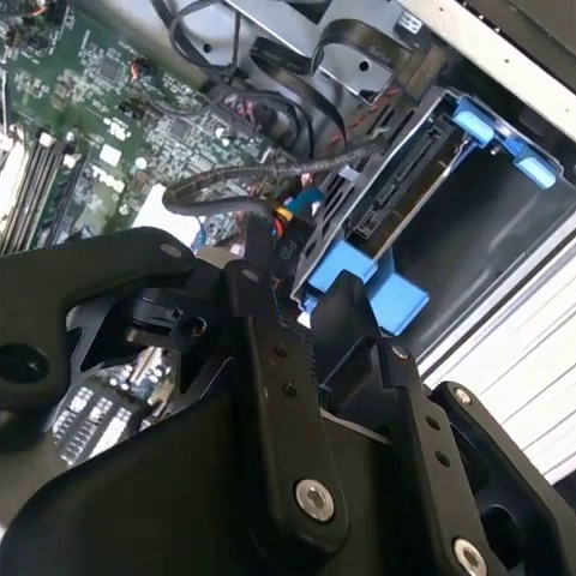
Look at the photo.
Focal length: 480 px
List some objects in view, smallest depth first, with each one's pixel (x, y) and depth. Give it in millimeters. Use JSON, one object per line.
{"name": "black cable", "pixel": [178, 198], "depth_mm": 192}
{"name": "black ram slot", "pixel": [61, 202], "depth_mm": 360}

